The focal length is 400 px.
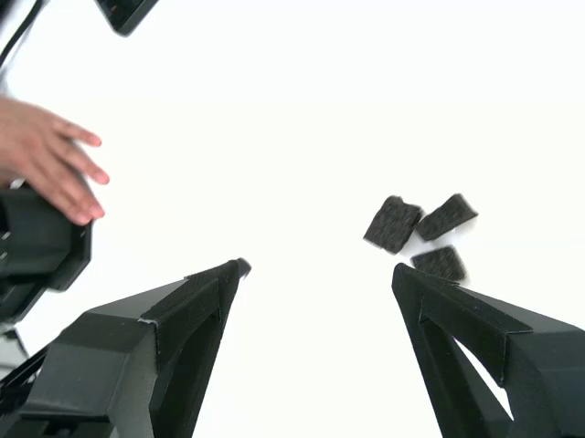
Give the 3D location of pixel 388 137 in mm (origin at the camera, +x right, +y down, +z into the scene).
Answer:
(81, -64, 335)

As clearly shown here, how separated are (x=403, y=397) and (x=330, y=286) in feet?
0.341

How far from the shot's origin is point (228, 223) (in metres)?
0.387

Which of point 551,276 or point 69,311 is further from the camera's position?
point 69,311

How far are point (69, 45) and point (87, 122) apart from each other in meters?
0.096

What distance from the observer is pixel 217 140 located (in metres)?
0.395

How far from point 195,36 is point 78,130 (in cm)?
17.0

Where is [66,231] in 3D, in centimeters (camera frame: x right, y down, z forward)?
(-25.0, 2.1, 44.4)

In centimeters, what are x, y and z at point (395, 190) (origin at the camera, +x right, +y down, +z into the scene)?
(8.7, -1.9, 33.3)

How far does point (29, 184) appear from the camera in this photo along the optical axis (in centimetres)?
44.8

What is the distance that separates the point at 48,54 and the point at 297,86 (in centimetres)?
32.2

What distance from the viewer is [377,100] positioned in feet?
1.115

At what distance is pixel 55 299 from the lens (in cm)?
46.5

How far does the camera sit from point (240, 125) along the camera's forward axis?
0.386 meters

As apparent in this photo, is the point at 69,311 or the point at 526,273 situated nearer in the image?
the point at 526,273

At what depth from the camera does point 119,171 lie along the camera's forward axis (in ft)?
1.435

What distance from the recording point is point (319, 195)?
35.5cm

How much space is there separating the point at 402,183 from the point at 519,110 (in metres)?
0.099

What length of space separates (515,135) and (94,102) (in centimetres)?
42.4

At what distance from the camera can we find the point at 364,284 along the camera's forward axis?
0.338m
